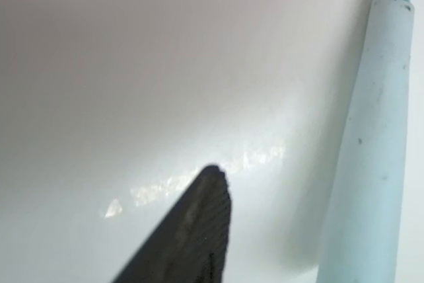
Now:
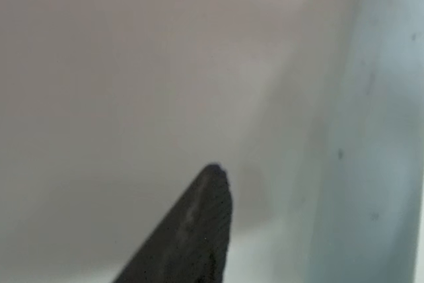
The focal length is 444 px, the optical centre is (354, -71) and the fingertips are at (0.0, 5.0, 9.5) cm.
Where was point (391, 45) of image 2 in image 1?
[391, 71]
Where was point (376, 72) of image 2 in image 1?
[383, 88]
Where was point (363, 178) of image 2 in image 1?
[375, 158]
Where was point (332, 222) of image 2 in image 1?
[356, 181]
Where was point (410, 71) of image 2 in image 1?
[402, 89]
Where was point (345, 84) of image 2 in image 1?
[357, 98]
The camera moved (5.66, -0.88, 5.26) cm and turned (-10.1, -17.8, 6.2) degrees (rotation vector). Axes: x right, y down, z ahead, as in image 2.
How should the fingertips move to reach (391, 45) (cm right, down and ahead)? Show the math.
Match in image 1: (391, 71)
Lens distortion: small
Without the rotation = (391, 71) rotated by (10.1, 17.8, -6.2) degrees = (546, -17)
Parallax in x = 546 - 391 = 155 px
Pixels from centre = 546 - 354 = 192 px
Depth = (focal length * move right - pixels from centre * move ahead) / parallax = (444 * 5.66 - 192 * 5.26) / 155 = (2513.04 - 1009.92) / 155 = 1503.12 / 155 = 9.7 cm
Right of the camera = (x - centre x) * depth / focal length = (391 - 354) * 9.7 / 444 = 0.8 cm
Down from the camera = (y - centre y) * depth / focal length = (45 - (-71)) * 9.7 / 444 = 2.5 cm
Offset = (right, down, depth) - fingertips = (0.8, 2.5, 9.7) - (0.0, 5.0, 9.5) = (0.8, -2.5, 0.2) cm
Between the fingers? no
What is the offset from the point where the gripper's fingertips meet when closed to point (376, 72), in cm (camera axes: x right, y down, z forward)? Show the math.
Match in image 1: (383, 88)
Lens distortion: small
Without the rotation = (383, 88) rotated by (10.1, 17.8, -6.2) degrees = (538, 1)
Parallax in x = 538 - 376 = 162 px
Pixels from centre = 538 - 354 = 184 px
Depth = (focal length * move right - pixels from centre * move ahead) / parallax = (444 * 5.66 - 184 * 5.26) / 162 = (2513.04 - 967.84) / 162 = 1545.2 / 162 = 9.5 cm
Right of the camera: about 0.5 cm
Down from the camera: about 2.9 cm
Offset = (right, down, depth) - fingertips = (0.5, 2.9, 9.5) - (0.0, 5.0, 9.5) = (0.5, -2.1, 0.0) cm
Between the fingers? no
